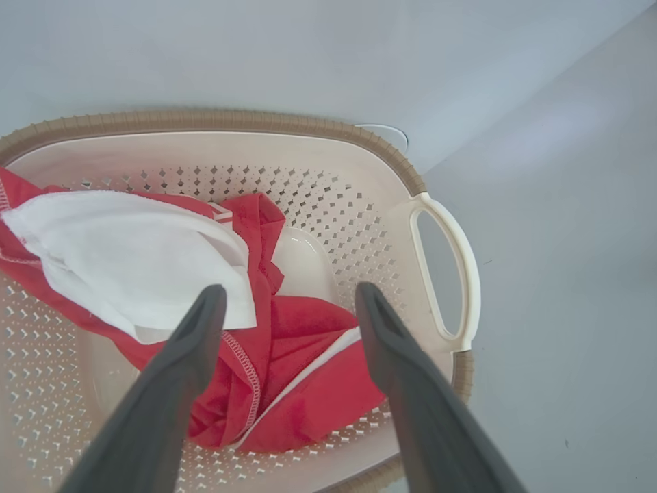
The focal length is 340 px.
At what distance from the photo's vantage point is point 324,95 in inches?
8.54

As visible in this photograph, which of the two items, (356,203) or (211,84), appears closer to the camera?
(211,84)

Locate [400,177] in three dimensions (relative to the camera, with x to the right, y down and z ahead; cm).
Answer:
(5.3, -5.1, 25.1)

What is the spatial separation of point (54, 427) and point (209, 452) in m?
0.098

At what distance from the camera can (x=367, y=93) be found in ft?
0.734

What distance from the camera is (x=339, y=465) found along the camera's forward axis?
197mm

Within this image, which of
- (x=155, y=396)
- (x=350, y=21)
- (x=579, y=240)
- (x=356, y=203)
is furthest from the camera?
(x=579, y=240)

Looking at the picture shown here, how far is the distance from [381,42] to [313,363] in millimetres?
200

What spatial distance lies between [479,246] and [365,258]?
226 millimetres

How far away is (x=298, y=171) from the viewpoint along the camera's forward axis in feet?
0.889

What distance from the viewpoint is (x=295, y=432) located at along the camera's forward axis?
0.213 metres

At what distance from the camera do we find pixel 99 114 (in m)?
0.185

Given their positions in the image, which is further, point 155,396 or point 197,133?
point 197,133

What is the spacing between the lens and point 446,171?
1.556 feet

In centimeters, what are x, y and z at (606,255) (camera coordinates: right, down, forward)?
(42.5, 1.3, 54.6)

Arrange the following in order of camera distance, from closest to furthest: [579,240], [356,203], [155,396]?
1. [155,396]
2. [356,203]
3. [579,240]

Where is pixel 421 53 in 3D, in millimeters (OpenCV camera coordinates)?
(55, -113, 197)

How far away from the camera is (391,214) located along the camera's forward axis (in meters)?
0.265

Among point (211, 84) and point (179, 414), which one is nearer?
point (179, 414)

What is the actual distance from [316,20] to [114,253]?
15.6 centimetres

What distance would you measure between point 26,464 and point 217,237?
0.523 ft

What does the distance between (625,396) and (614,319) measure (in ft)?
0.338

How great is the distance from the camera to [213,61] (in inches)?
6.69
